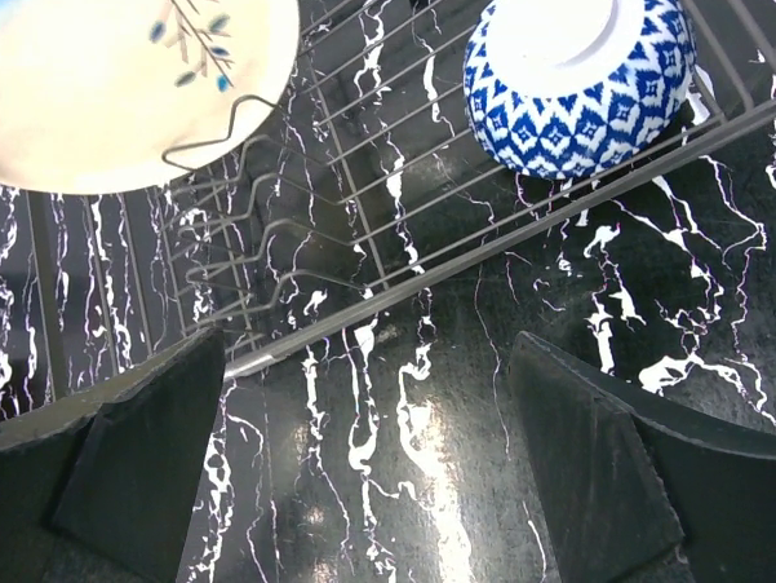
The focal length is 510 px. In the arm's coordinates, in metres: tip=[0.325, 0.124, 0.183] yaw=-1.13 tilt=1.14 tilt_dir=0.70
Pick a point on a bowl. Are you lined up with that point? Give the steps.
Bowl: pixel (579, 65)
Going straight down, the gripper lands at: (507, 361)
Offset right in the image ≈ 0.061 m
Offset up in the image ≈ 0.117 m
Image right, in the arm's axes = (cos(yaw), sin(yaw)) = (cos(-1.13), sin(-1.13)) = (0.427, -0.904)
Image up, in the arm's axes = (-sin(yaw), cos(yaw)) = (0.904, 0.427)
Move = offset right × image right + offset up × image up = 0.061 × (0.427, -0.904) + 0.117 × (0.904, 0.427) = (0.132, -0.005) m
Target = tip + move = (0.325, 0.124) + (0.132, -0.005) = (0.457, 0.119) m
Length of the move = √(0.132² + (-0.005)²) = 0.132 m
Lined up (within 0.02 m)? 0.132 ≥ 0.02, so no
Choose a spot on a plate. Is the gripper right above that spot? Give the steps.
Plate: pixel (97, 66)
Going straight down, the gripper lands at: (507, 361)
Offset right in the image ≈ -0.155 m
Offset up in the image ≈ 0.145 m
Image right, in the arm's axes = (cos(yaw), sin(yaw)) = (cos(-1.13), sin(-1.13)) = (0.427, -0.904)
Image up, in the arm's axes = (-sin(yaw), cos(yaw)) = (0.904, 0.427)
Move = offset right × image right + offset up × image up = -0.155 × (0.427, -0.904) + 0.145 × (0.904, 0.427) = (0.065, 0.202) m
Target = tip + move = (0.325, 0.124) + (0.065, 0.202) = (0.390, 0.326) m
Length of the move = √(0.065² + 0.202²) = 0.212 m
Lined up (within 0.02 m)? 0.212 ≥ 0.02, so no
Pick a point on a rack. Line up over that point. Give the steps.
Rack: pixel (298, 239)
Going straight down, the gripper lands at: (507, 361)
Offset right in the image ≈ -0.147 m
Offset up in the image ≈ 0.092 m
Image right, in the arm's axes = (cos(yaw), sin(yaw)) = (cos(-1.13), sin(-1.13)) = (0.427, -0.904)
Image up, in the arm's axes = (-sin(yaw), cos(yaw)) = (0.904, 0.427)
Move = offset right × image right + offset up × image up = -0.147 × (0.427, -0.904) + 0.092 × (0.904, 0.427) = (0.020, 0.172) m
Target = tip + move = (0.325, 0.124) + (0.020, 0.172) = (0.345, 0.296) m
Length of the move = √(0.020² + 0.172²) = 0.173 m
Lined up before the move (within 0.02 m)? 0.173 ≥ 0.02, so no
